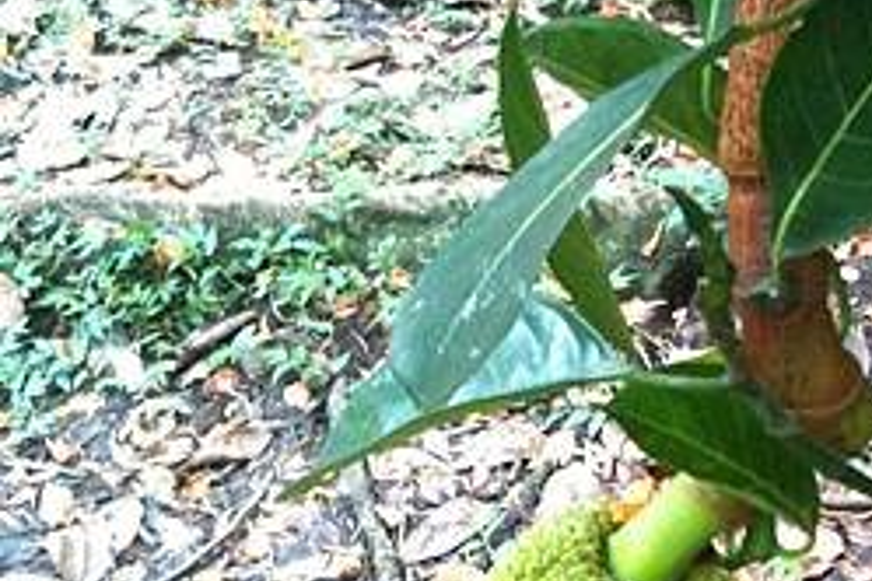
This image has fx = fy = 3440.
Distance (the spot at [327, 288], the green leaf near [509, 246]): 2.3 meters
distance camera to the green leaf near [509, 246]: 1.1 meters
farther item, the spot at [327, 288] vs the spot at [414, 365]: the spot at [327, 288]
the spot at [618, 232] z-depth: 3.3 meters
